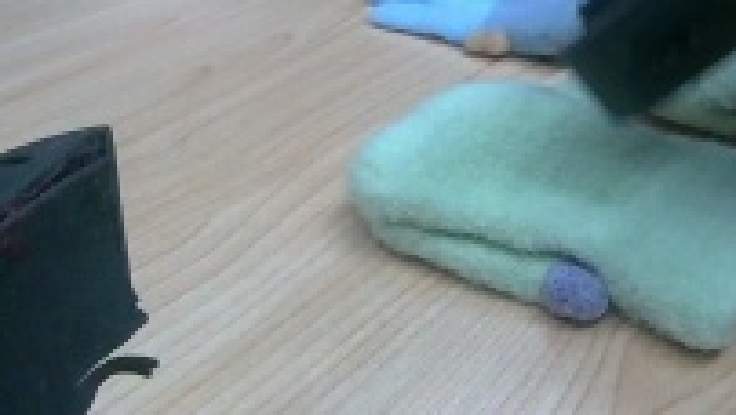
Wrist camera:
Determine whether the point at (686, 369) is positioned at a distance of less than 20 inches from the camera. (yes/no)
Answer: yes
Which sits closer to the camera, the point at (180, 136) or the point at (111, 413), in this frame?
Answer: The point at (111, 413) is closest.
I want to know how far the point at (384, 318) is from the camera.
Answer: That's 7.7 inches.
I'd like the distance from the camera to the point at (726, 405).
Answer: Depth: 6.4 inches.
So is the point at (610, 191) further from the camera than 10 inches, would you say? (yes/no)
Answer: no
